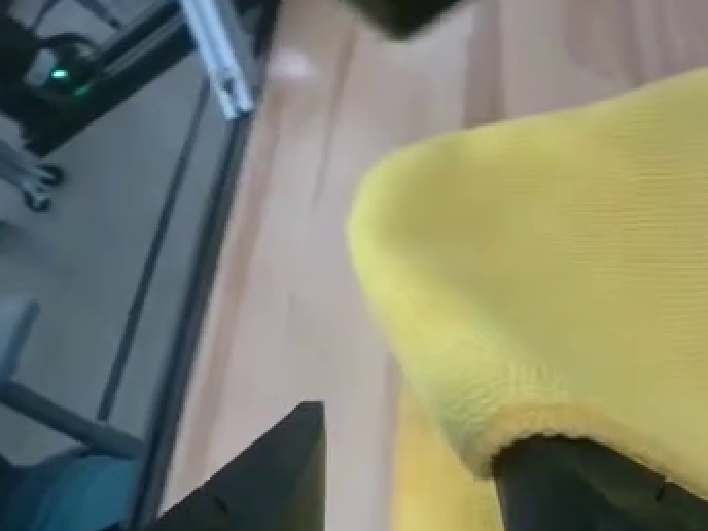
<question>From where this photo was taken, how far away is pixel (289, 332)? Roughly is fine. Reply in plain English.</question>
<answer>0.25 metres or so.</answer>
<question>Tell me how far into the scene pixel (159, 332) sits, measured from the camera. Roughly is fine. Reply in plain English.</question>
<answer>Roughly 0.31 metres from the viewpoint.</answer>
<question>What's the distance from my viewpoint to pixel (62, 85)? Roughly is fine. Reply in plain English.</question>
<answer>Estimated at 0.53 metres.</answer>
<question>Tell me the distance from the viewpoint to pixel (470, 204). Roughly is fine. Reply in plain English.</question>
<answer>It's 0.18 metres away.</answer>
